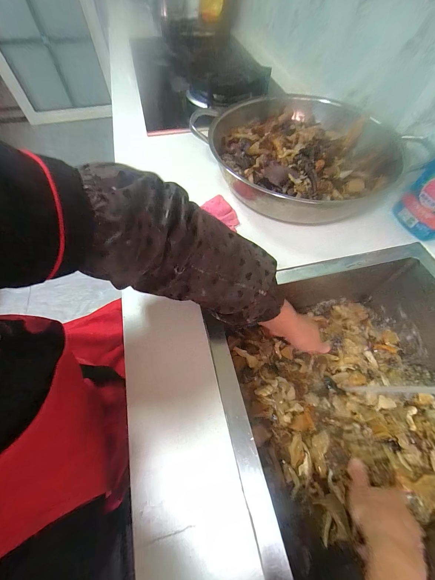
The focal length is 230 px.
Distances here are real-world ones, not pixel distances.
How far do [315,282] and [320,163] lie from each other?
0.21m

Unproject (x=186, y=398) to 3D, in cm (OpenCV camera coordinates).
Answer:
(-3.8, 13.1, 27.8)

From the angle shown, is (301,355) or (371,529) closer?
(371,529)

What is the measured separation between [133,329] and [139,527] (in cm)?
20.4

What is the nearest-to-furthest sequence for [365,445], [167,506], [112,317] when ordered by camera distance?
[167,506]
[365,445]
[112,317]

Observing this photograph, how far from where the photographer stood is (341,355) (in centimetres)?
46.1

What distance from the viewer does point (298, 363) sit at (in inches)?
17.13

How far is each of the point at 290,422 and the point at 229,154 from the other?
0.48 m

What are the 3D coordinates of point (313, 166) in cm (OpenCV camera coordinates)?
(17.0, -21.8, 40.6)

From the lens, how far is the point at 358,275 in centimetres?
40.6

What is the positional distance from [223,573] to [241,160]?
1.761ft

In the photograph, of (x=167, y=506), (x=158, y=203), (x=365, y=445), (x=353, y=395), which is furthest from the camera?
(x=353, y=395)

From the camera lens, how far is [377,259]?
38.6cm

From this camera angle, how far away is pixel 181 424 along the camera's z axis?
264 mm

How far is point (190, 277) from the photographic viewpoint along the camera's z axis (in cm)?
24.6

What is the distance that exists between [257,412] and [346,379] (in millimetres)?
193

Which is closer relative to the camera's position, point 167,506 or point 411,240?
point 167,506

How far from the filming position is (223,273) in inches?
9.66

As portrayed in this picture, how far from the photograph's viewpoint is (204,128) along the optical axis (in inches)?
18.30

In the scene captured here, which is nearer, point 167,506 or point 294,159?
point 167,506

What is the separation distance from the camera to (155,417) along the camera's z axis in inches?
10.55

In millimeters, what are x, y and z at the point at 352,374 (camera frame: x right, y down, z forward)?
(265, 166, 450)

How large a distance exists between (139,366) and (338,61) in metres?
0.91
